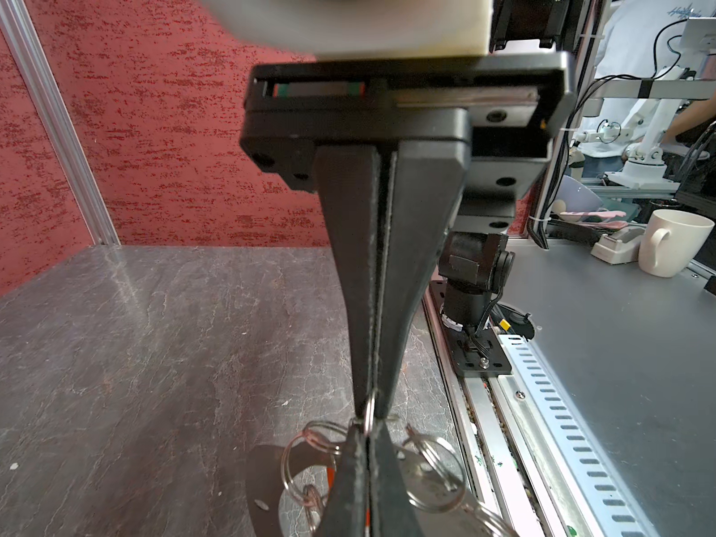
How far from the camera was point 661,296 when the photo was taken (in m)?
0.50

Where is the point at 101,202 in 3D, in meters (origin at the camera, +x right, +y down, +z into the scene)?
(-0.585, -0.142, 0.709)

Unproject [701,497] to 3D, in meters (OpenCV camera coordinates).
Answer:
(0.302, 0.187, 0.256)

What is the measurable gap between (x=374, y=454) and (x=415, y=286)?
43 mm

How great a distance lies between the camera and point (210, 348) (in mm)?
419

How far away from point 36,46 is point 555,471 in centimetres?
99.3

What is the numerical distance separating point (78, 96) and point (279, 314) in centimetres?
59.6

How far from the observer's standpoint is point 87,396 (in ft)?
1.17

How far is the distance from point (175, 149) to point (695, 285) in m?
1.05

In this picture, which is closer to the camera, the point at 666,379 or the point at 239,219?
the point at 666,379

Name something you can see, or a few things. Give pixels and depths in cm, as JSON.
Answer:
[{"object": "white mug", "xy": [671, 242], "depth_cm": 51.5}]

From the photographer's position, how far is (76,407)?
0.34 m

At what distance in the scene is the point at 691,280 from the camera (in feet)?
1.78

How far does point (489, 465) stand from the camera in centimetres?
28.8

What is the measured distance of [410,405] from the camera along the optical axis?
34.1 cm

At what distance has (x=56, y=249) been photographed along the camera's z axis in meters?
0.64

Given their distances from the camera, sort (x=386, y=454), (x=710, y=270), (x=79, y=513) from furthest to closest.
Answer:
(x=710, y=270), (x=79, y=513), (x=386, y=454)

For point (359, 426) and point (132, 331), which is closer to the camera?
point (359, 426)
